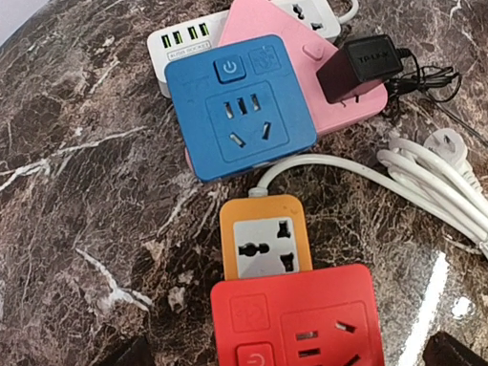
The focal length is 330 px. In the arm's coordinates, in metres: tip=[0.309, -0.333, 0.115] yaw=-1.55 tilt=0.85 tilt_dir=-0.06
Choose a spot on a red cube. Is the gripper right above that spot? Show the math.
Red cube: at (299, 350)
Going straight down, the gripper lands at: (290, 355)
Offset right in the picture ≈ 0.003 m
Offset up in the picture ≈ 0.002 m
Picture right, in the arm's axes = (cos(yaw), sin(yaw)) = (cos(-1.55), sin(-1.55)) = (0.021, -1.000)
Picture up, in the arm's axes = (-sin(yaw), cos(yaw)) = (1.000, 0.021)
Move = offset right × picture right + offset up × picture up = 0.003 × (0.021, -1.000) + 0.002 × (1.000, 0.021) = (0.002, -0.003) m
New position = tip + move = (0.309, -0.333) + (0.002, -0.003) = (0.311, -0.336) m
Distance to move = √(0.002² + (-0.003)²) = 0.004 m
Lined up (within 0.02 m)? 0.004 < 0.02, so yes
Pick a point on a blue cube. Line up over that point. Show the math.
Blue cube: at (242, 108)
Going straight down, the gripper lands at: (290, 355)
Offset right in the picture ≈ -0.020 m
Offset up in the picture ≈ 0.102 m
Picture right, in the arm's axes = (cos(yaw), sin(yaw)) = (cos(-1.55), sin(-1.55)) = (0.021, -1.000)
Picture up, in the arm's axes = (-sin(yaw), cos(yaw)) = (1.000, 0.021)
Move = offset right × picture right + offset up × picture up = -0.020 × (0.021, -1.000) + 0.102 × (1.000, 0.021) = (0.102, 0.022) m
New position = tip + move = (0.309, -0.333) + (0.102, 0.022) = (0.411, -0.311) m
Distance to move = √(0.102² + 0.022²) = 0.104 m
Lined up before moving (within 0.02 m)? 0.104 ≥ 0.02, so no
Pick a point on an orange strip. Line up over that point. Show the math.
Orange strip: at (266, 242)
Going straight down, the gripper lands at: (290, 355)
Offset right in the picture ≈ -0.007 m
Offset up in the picture ≈ 0.057 m
Picture right, in the arm's axes = (cos(yaw), sin(yaw)) = (cos(-1.55), sin(-1.55)) = (0.021, -1.000)
Picture up, in the arm's axes = (-sin(yaw), cos(yaw)) = (1.000, 0.021)
Move = offset right × picture right + offset up × picture up = -0.007 × (0.021, -1.000) + 0.057 × (1.000, 0.021) = (0.057, 0.008) m
New position = tip + move = (0.309, -0.333) + (0.057, 0.008) = (0.366, -0.325) m
Distance to move = √(0.057² + 0.008²) = 0.058 m
Lined up before moving (within 0.02 m)? 0.058 ≥ 0.02, so no
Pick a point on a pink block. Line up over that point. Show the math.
Pink block: at (286, 26)
Going straight down, the gripper lands at: (290, 355)
Offset right in the picture ≈ 0.003 m
Offset up in the picture ≈ 0.202 m
Picture right, in the arm's axes = (cos(yaw), sin(yaw)) = (cos(-1.55), sin(-1.55)) = (0.021, -1.000)
Picture up, in the arm's axes = (-sin(yaw), cos(yaw)) = (1.000, 0.021)
Move = offset right × picture right + offset up × picture up = 0.003 × (0.021, -1.000) + 0.202 × (1.000, 0.021) = (0.202, 0.001) m
New position = tip + move = (0.309, -0.333) + (0.202, 0.001) = (0.511, -0.332) m
Distance to move = √(0.202² + 0.001²) = 0.202 m
Lined up before moving (within 0.02 m)? 0.202 ≥ 0.02, so no
